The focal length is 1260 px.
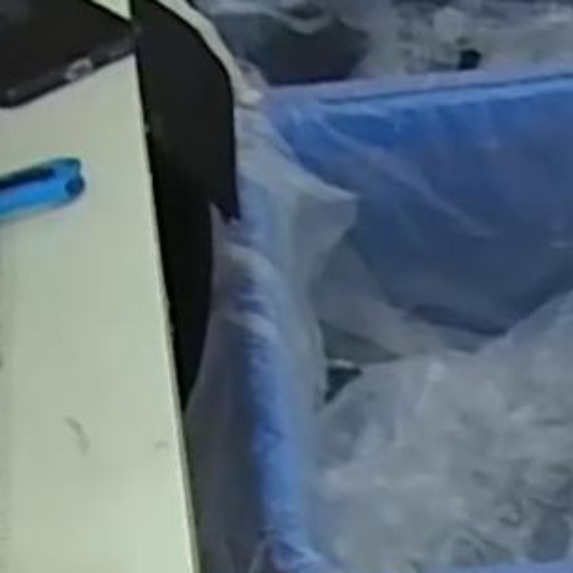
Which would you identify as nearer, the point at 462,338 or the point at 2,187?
the point at 2,187

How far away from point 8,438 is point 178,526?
6.4 cm

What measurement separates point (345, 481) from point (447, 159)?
30.9cm

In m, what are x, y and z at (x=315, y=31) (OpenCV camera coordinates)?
(0.022, -0.188, 0.916)

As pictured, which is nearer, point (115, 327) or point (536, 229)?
point (115, 327)

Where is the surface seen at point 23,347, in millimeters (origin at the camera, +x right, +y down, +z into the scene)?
(-84, 20, 402)

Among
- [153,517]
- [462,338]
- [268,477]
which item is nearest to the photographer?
[153,517]

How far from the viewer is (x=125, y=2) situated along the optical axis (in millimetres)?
566

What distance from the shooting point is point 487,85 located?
844mm

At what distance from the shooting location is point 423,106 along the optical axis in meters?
0.836

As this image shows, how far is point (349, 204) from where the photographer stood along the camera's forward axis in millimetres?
837

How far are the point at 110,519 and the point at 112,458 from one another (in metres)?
0.023

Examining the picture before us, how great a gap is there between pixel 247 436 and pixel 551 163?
348mm

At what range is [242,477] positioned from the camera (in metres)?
0.602

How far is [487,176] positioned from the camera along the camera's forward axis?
850 mm

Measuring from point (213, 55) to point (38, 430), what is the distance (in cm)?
28.2

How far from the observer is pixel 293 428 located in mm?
608

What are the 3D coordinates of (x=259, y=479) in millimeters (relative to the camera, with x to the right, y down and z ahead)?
(-13, 88, 589)

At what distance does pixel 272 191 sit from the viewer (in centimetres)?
77.8

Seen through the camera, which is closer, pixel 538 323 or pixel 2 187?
pixel 2 187

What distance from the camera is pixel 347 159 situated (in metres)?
0.837

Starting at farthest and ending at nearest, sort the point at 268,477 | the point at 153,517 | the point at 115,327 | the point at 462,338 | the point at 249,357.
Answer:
the point at 462,338, the point at 249,357, the point at 268,477, the point at 115,327, the point at 153,517

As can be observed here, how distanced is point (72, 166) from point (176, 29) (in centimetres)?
15.5
